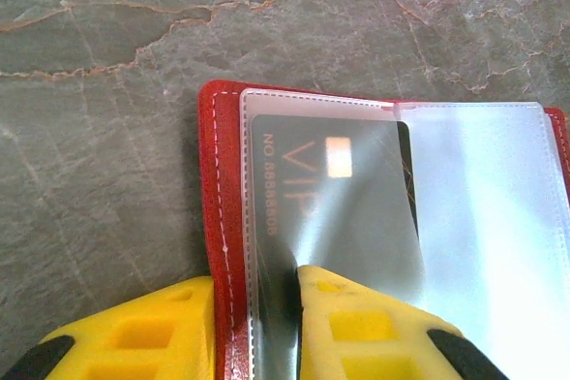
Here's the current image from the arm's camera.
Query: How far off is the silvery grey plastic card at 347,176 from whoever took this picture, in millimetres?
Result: Roughly 106 millimeters.
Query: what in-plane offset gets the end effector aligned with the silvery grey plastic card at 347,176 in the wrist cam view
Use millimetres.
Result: Go 24 millimeters right and 19 millimeters up.
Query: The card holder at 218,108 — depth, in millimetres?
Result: It's about 91 millimeters away.
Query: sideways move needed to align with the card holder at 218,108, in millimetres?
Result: Maybe 10 millimeters left.
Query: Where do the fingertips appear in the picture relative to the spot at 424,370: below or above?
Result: The fingertips appear above the spot at 424,370 in the picture.
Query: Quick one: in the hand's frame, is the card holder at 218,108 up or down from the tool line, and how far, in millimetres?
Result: 41 millimeters up in the tool frame.
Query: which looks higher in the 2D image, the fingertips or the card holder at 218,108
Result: The card holder at 218,108 is higher in the 2D image.
